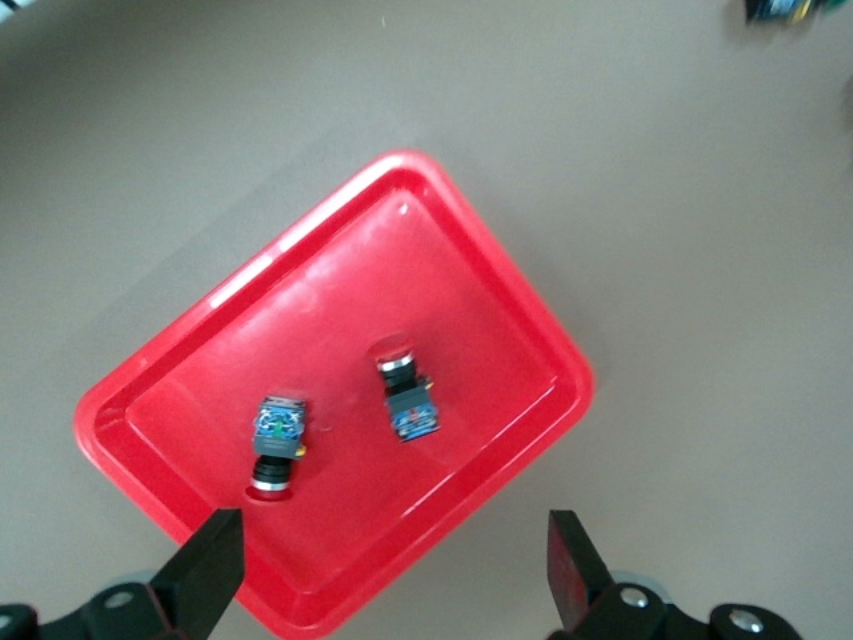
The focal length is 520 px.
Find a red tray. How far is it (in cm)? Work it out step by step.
Pixel: (440, 267)
Opposite edges: (174, 540), (515, 264)
Size in pixels = √((515 − 174)² + (540 − 264)²) = 439 px
Physical size ≈ 33.4 cm
Depth = focal length × physical size / size in pixels = 520 × 33.4 / 439 = 39.6 cm
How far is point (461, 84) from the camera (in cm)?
41.2
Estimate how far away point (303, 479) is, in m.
0.423
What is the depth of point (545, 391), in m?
0.449
